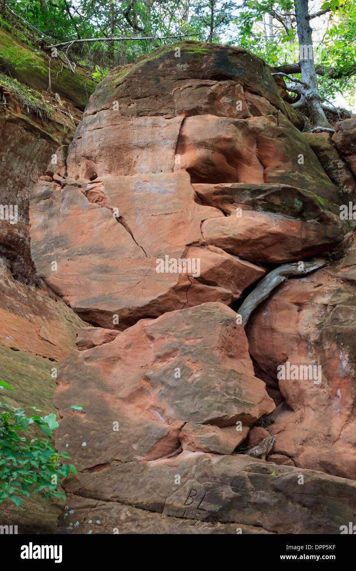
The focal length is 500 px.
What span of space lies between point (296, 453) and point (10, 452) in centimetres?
339

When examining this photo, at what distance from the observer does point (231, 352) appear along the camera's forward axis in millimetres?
6406

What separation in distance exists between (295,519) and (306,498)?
24 cm

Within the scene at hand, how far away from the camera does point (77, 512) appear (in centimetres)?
543

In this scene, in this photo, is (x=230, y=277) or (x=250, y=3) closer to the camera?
(x=230, y=277)

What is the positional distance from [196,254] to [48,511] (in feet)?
12.1

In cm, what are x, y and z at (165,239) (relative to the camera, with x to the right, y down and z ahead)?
(-18, -66, 721)

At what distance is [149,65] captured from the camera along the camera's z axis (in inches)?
333

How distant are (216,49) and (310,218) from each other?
341 centimetres

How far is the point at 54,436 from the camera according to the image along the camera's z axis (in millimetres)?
6766

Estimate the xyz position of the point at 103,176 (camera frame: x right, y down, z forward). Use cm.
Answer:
(-118, -173, 797)

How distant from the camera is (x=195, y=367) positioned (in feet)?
20.0

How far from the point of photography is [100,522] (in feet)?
17.2

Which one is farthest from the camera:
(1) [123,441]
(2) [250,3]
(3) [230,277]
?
(2) [250,3]

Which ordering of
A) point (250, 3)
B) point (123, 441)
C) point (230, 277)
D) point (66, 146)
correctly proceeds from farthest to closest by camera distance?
point (250, 3), point (66, 146), point (230, 277), point (123, 441)

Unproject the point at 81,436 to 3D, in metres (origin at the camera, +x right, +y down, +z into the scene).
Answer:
(-1.15, 1.80, 5.97)

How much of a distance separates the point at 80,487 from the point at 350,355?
12.0 ft

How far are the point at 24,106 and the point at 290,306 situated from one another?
7897mm

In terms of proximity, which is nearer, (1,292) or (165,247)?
(165,247)

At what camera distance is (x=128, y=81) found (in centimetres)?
847

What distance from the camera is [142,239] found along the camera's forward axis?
23.9 ft

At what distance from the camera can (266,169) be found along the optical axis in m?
8.23

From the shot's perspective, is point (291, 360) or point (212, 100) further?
point (212, 100)
